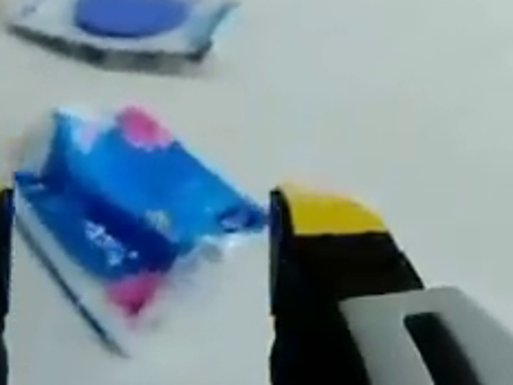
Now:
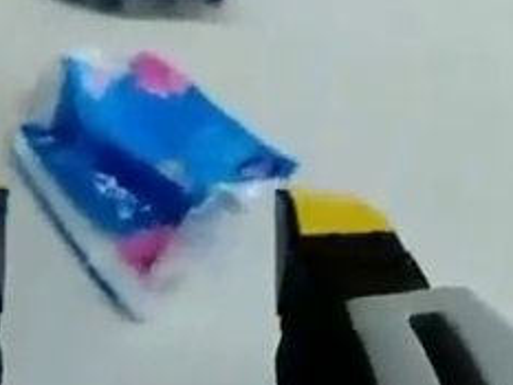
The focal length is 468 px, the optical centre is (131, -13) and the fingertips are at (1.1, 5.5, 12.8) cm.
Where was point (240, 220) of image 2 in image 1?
[220, 268]
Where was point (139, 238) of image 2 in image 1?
[128, 283]
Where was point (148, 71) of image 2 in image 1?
[134, 125]
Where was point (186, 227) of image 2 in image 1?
[172, 274]
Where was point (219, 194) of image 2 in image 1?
[203, 246]
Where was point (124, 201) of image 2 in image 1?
[112, 248]
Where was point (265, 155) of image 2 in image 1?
[242, 207]
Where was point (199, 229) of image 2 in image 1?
[183, 276]
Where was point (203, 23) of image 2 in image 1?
[184, 78]
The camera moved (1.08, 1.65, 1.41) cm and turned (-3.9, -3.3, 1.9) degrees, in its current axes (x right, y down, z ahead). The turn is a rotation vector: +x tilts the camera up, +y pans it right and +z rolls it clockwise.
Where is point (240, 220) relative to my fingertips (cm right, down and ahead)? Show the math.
Match in image 1: (220, 268)
Lens distortion: too large to triangulate
Depth ≈ 19.5 cm
Right of the camera ≈ 5.1 cm
Down from the camera ≈ 10.9 cm
Offset = (right, down, depth) - fingertips = (5.1, 10.9, 19.5) - (1.1, 5.5, 12.8) = (4.0, 5.4, 6.7) cm
Between the fingers? no
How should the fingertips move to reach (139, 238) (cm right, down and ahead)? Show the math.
Match in image 1: (128, 283)
Lens distortion: noticeable, but triangulation still works here
With the camera's turn undone = (128, 283) rotated by (3.9, 3.3, -1.9) degrees = (164, 240)
Parallax in x = 164 - 139 = 25 px
Pixels from centre = 164 - 131 = 33 px
Depth = (focal length * move right - pixels from centre * move ahead) / parallax = (468 * 1.08 - 33 * 1.41) / 25 = (505.44 - 46.53) / 25 = 458.91 / 25 = 18.4 cm
Right of the camera ≈ 0.4 cm
Down from the camera ≈ 11.1 cm
Offset = (right, down, depth) - fingertips = (0.4, 11.1, 18.4) - (1.1, 5.5, 12.8) = (-0.7, 5.6, 5.6) cm
Between the fingers? no
